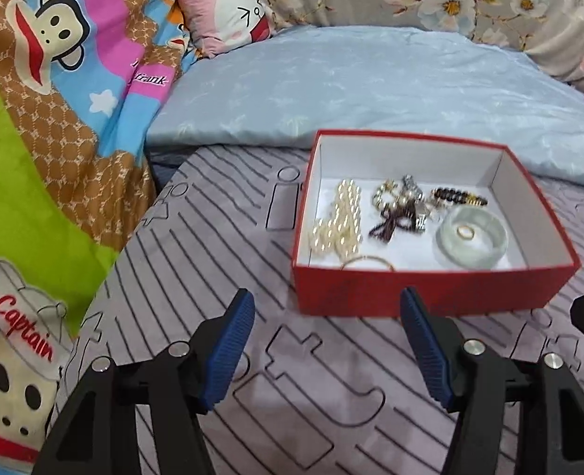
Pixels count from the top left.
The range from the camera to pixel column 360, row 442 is 0.151 m.
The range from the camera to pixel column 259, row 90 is 0.460 m.
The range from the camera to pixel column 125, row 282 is 0.249 m.
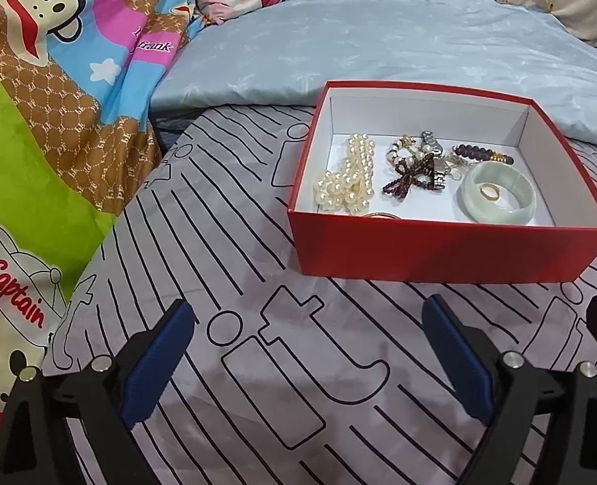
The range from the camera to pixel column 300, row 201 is 0.184 m.
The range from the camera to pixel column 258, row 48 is 0.444 m.
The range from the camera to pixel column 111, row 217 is 0.344 m.
